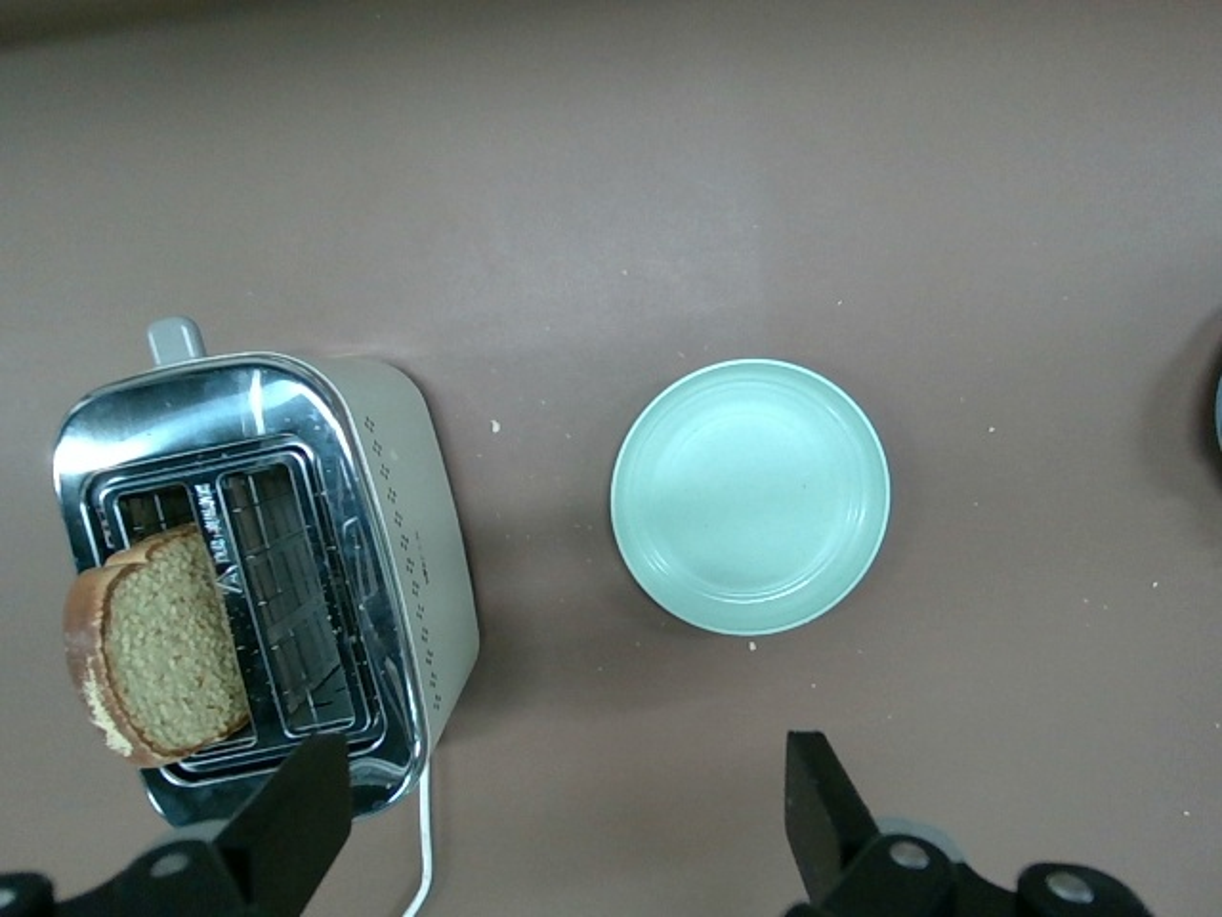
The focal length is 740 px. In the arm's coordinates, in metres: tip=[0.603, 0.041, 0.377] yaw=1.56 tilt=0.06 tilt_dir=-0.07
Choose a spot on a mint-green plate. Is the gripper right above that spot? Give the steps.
Mint-green plate: pixel (749, 482)
Where the gripper would land: (605, 475)
Offset right in the image ≈ 0.105 m
Offset up in the image ≈ -0.006 m
Image right, in the arm's axes = (cos(yaw), sin(yaw)) = (cos(1.56), sin(1.56)) = (0.011, 1.000)
Image up, in the arm's axes = (-sin(yaw), cos(yaw)) = (-1.000, 0.011)
Move = offset right × image right + offset up × image up = 0.105 × (0.011, 1.000) + (-0.006) × (-1.000, 0.011) = (0.007, 0.105) m
Goal = tip + move = (0.603, 0.041) + (0.007, 0.105) = (0.610, 0.146) m
Length of the move = √(0.007² + 0.105²) = 0.105 m
Lined up (within 0.02 m)? 0.105 ≥ 0.02, so no
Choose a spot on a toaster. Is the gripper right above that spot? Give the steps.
Toaster: pixel (302, 467)
Where the gripper would land: (605, 475)
Offset right in the image ≈ -0.142 m
Offset up in the image ≈ 0.035 m
Image right, in the arm's axes = (cos(yaw), sin(yaw)) = (cos(1.56), sin(1.56)) = (0.011, 1.000)
Image up, in the arm's axes = (-sin(yaw), cos(yaw)) = (-1.000, 0.011)
Move = offset right × image right + offset up × image up = -0.142 × (0.011, 1.000) + 0.035 × (-1.000, 0.011) = (-0.037, -0.142) m
Goal = tip + move = (0.603, 0.041) + (-0.037, -0.142) = (0.566, -0.101) m
Length of the move = √((-0.037)² + (-0.142)²) = 0.147 m
Lined up (within 0.02 m)? 0.147 ≥ 0.02, so no
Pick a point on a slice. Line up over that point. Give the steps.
Slice: pixel (155, 669)
Where the gripper would land: (605, 475)
Offset right in the image ≈ -0.207 m
Offset up in the image ≈ -0.055 m
Image right, in the arm's axes = (cos(yaw), sin(yaw)) = (cos(1.56), sin(1.56)) = (0.011, 1.000)
Image up, in the arm's axes = (-sin(yaw), cos(yaw)) = (-1.000, 0.011)
Move = offset right × image right + offset up × image up = -0.207 × (0.011, 1.000) + (-0.055) × (-1.000, 0.011) = (0.053, -0.208) m
Goal = tip + move = (0.603, 0.041) + (0.053, -0.208) = (0.656, -0.167) m
Length of the move = √(0.053² + (-0.208)²) = 0.215 m
Lined up to begin with (within 0.02 m)? 0.215 ≥ 0.02, so no
